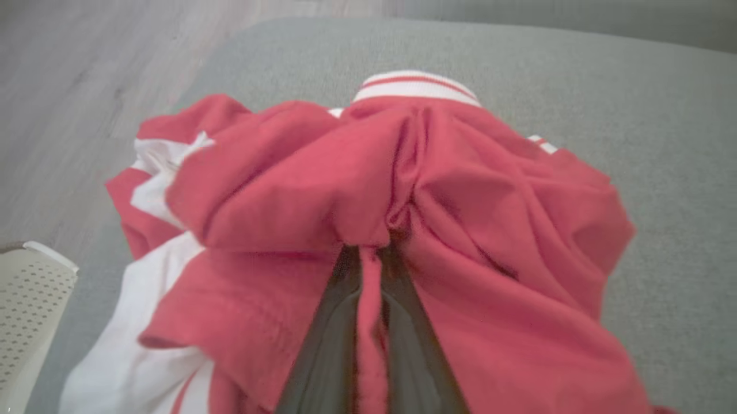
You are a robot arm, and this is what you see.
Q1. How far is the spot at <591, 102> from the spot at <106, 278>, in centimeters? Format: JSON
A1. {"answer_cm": 32.7}

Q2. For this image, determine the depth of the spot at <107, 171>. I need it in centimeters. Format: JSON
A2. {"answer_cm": 63.0}

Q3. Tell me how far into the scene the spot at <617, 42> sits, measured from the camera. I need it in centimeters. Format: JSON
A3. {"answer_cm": 22.9}

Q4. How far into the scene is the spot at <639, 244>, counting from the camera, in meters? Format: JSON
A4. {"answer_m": 0.141}

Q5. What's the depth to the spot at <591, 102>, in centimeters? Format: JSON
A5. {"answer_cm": 18.8}

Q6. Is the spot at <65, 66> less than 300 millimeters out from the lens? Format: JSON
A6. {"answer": false}

